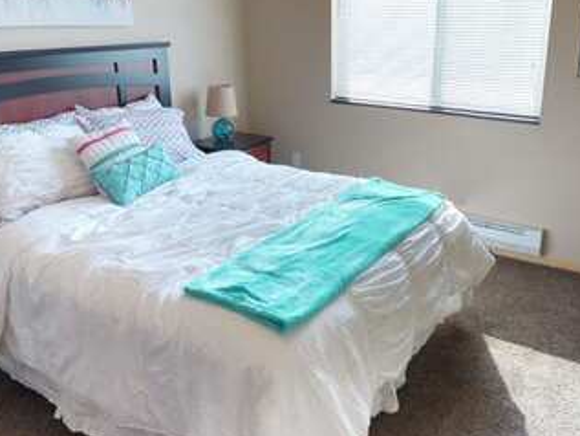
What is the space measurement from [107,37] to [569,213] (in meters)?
2.85

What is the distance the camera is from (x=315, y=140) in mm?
3939

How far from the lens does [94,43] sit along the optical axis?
3026mm

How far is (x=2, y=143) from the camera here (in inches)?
92.5

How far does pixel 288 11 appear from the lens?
3735 mm

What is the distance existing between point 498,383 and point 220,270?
1287 mm

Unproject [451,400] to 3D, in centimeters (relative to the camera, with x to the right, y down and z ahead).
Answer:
(64, 71, 217)

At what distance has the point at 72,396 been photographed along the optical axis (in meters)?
1.97

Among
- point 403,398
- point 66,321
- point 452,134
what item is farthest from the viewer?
point 452,134

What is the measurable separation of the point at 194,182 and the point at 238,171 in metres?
0.27

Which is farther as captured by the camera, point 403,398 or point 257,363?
point 403,398

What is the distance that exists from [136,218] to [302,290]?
942mm

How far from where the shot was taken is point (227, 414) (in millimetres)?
1489

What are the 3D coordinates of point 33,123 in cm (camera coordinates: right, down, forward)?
(-123, -46, 264)

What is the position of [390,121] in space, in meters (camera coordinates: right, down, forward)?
(0.68, -0.65, 3.55)

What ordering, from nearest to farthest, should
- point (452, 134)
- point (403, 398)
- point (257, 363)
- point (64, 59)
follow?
point (257, 363) < point (403, 398) < point (64, 59) < point (452, 134)

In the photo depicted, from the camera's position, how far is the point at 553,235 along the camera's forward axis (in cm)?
315

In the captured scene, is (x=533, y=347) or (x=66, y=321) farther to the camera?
(x=533, y=347)

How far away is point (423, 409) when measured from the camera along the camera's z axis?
213 cm

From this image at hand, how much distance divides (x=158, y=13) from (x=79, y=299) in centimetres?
216

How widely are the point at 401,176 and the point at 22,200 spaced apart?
228 cm

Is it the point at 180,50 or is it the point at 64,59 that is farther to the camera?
the point at 180,50

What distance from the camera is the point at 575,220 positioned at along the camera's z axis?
10.0 ft
